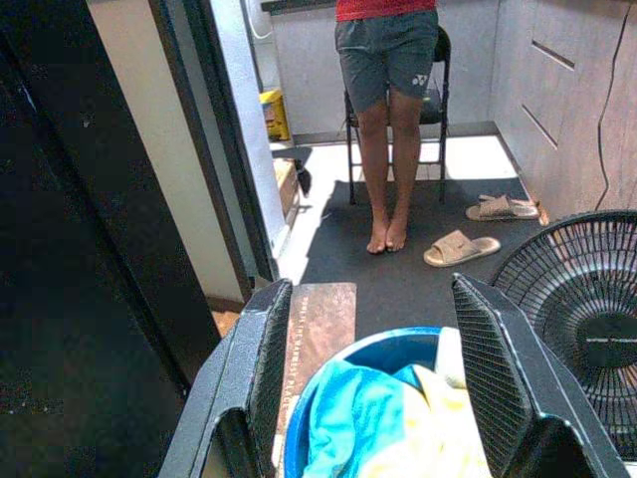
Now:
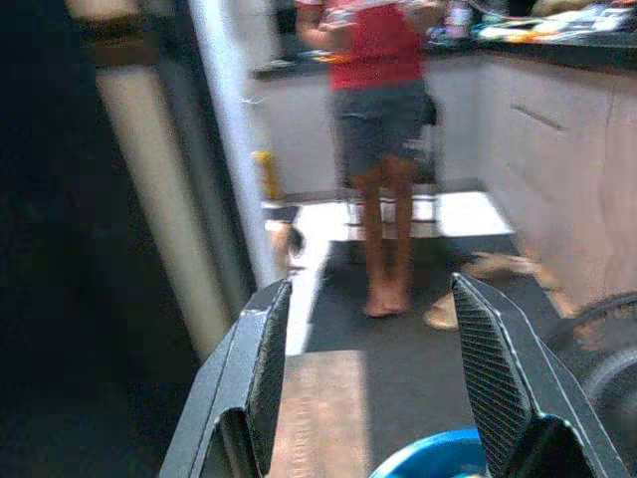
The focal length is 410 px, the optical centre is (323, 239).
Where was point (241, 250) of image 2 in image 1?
[242, 183]
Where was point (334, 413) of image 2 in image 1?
[326, 337]
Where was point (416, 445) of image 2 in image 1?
[377, 343]
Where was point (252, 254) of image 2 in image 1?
[253, 187]
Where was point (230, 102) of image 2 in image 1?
[230, 32]
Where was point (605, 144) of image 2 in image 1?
[612, 80]
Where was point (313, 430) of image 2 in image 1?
[306, 350]
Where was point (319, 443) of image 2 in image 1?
[311, 361]
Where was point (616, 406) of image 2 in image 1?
[563, 317]
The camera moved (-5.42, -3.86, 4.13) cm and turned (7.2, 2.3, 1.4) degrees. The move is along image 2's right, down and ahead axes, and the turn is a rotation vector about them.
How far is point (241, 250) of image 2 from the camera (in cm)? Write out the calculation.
Same point in image 1: (242, 183)
Lens distortion: small
Without the rotation = (242, 183) rotated by (-7.2, -2.3, -1.4) degrees = (225, 237)
Shift in x = 225 - 241 = -16 px
Pixels from centre = 225 - 323 = -98 px
Depth = (focal length * move right - pixels from centre * move ahead) / shift = (410 * (-5.42) - (-98) * 4.13) / (-16) = (-2222.2 - (-404.74)) / (-16) = -1817.46 / (-16) = 113.6 cm
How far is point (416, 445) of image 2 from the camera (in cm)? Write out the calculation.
Same point in image 1: (377, 343)
Lens distortion: small
Without the rotation = (377, 343) rotated by (-7.2, -2.3, -1.4) degrees = (365, 398)
Shift in x = 365 - 416 = -51 px
Pixels from centre = 365 - 323 = 42 px
Depth = (focal length * move right - pixels from centre * move ahead) / shift = (410 * (-5.42) - 42 * 4.13) / (-51) = (-2222.2 - 173.46) / (-51) = -2395.66 / (-51) = 47.0 cm
